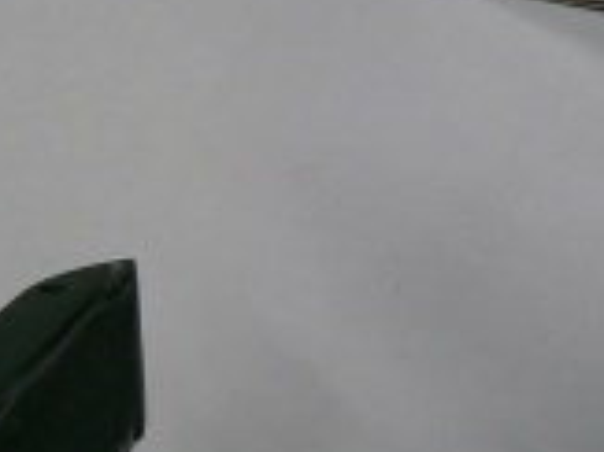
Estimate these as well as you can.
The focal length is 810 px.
Depth estimate for the point at (309, 346), please. No need to be exact.
Answer: 15 centimeters
What's the camera's distance to the point at (113, 372)? No need to be exact.
Answer: 8 centimeters
Give me the depth of the point at (98, 9). No need to be exact.
Answer: 23 centimeters
Need depth of the point at (524, 353) from the camera. No need to be exact.
Answer: 14 centimeters
What is the true 3D distance from the point at (465, 120) to the point at (364, 272)? No need to be exact.
Answer: 5 centimeters
Tell me if the point at (364, 272) is nearer to the camera than 8.1 centimeters. (yes/no)
Answer: No
